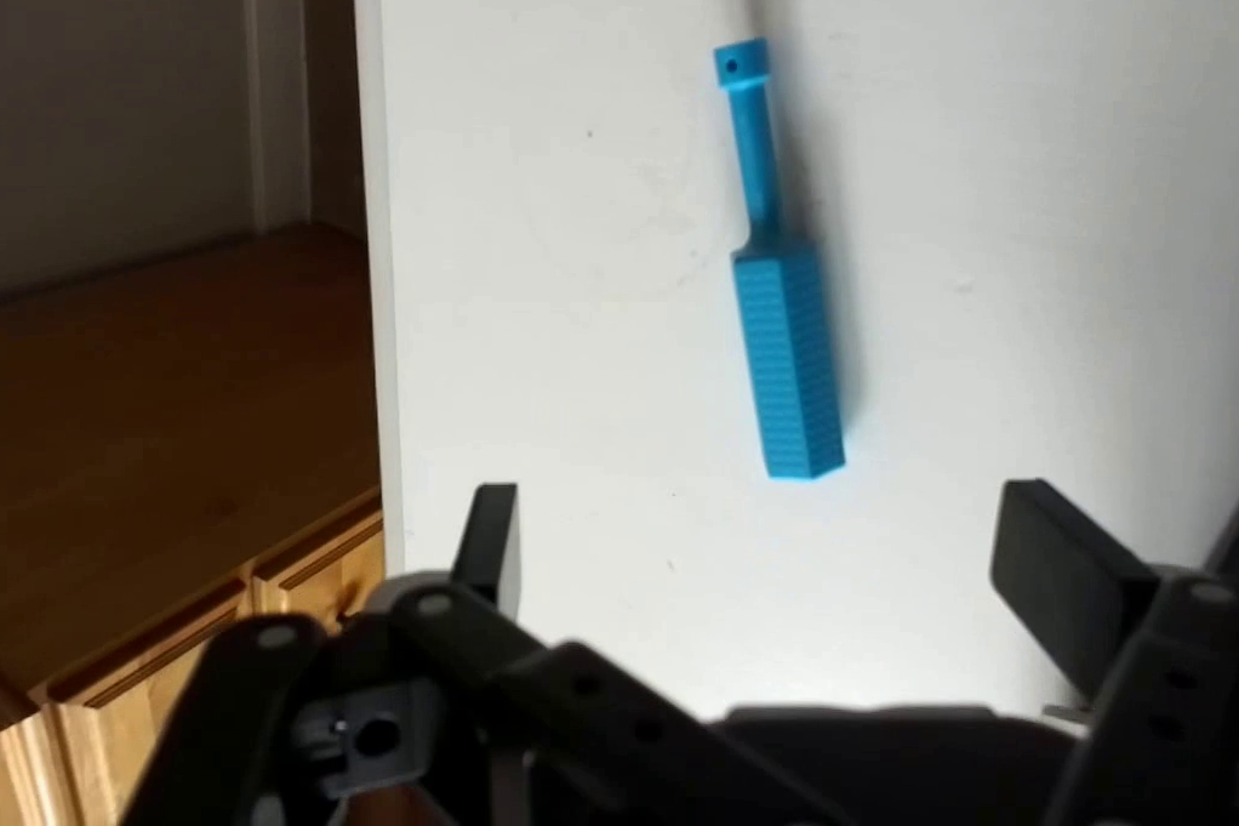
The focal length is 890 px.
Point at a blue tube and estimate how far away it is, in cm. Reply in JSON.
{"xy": [742, 57], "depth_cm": 21.0}
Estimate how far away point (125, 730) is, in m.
0.61
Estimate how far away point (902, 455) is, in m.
0.24
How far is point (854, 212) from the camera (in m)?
0.22
